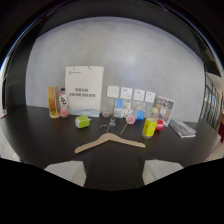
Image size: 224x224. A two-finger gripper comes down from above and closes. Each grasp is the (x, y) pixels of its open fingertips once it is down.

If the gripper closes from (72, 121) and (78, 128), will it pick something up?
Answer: No

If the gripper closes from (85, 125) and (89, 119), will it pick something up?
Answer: No

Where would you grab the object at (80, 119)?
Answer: [[74, 122], [89, 124]]

